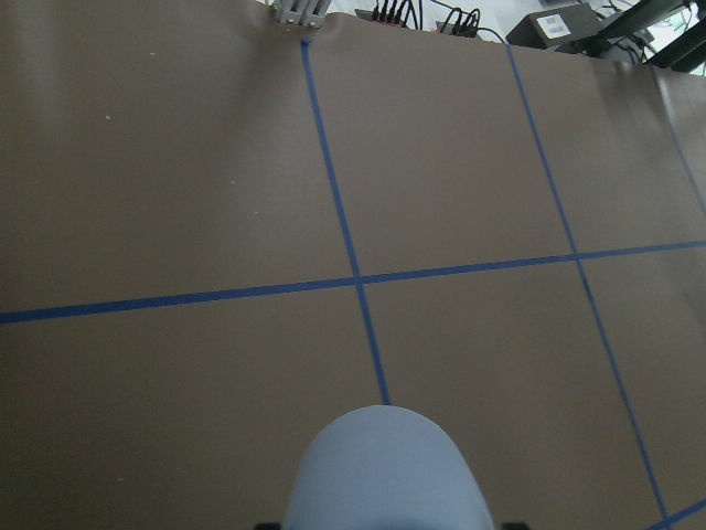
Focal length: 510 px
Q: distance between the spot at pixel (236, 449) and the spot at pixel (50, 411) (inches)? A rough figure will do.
Around 7 inches.
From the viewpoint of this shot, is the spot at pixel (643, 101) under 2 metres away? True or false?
True
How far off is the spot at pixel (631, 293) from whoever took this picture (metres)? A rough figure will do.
The depth is 0.85 metres.
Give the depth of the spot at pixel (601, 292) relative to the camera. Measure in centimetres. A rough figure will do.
It's roughly 82 centimetres from the lens.
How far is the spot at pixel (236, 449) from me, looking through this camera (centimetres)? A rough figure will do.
Looks like 52 centimetres.
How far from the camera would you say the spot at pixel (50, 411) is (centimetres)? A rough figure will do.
Around 47 centimetres.
